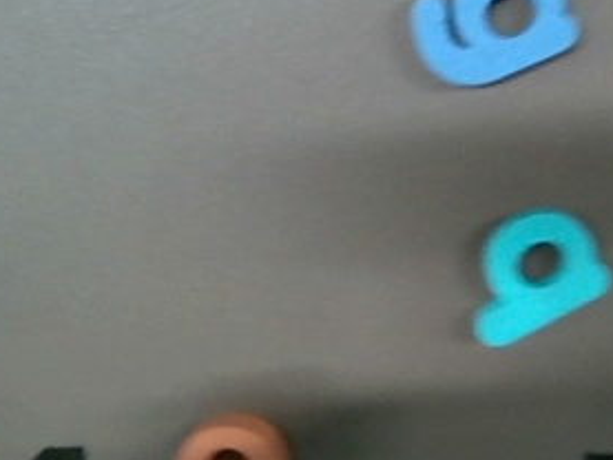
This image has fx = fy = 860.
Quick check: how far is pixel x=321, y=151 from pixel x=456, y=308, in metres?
About 0.049 m
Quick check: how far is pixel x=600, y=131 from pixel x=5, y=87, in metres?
About 0.137 m
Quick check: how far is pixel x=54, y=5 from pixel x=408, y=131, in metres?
About 0.085 m
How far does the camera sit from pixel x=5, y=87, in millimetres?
About 203 mm
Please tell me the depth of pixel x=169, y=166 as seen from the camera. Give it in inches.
About 8.0 in
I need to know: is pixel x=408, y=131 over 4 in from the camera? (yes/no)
Yes
